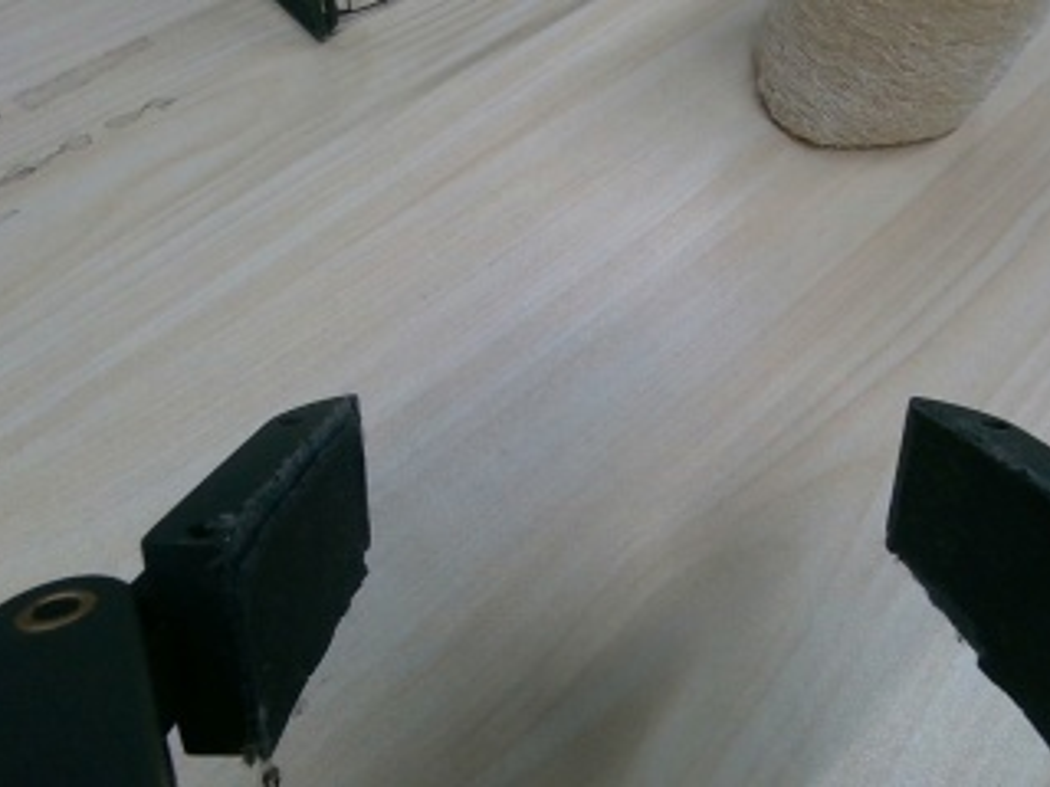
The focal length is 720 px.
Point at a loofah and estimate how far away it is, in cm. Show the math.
Position in the image: (877, 70)
Edges: (759, 73), (1002, 73)
Size in the image = 1002 - 759 = 243 px
Real size: about 5.7 cm
Depth = focal length * real size / size in the image = 720 * 5.7 / 243 = 16.9 cm
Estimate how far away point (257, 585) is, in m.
0.069
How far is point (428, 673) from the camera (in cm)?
13.2
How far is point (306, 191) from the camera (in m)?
0.181
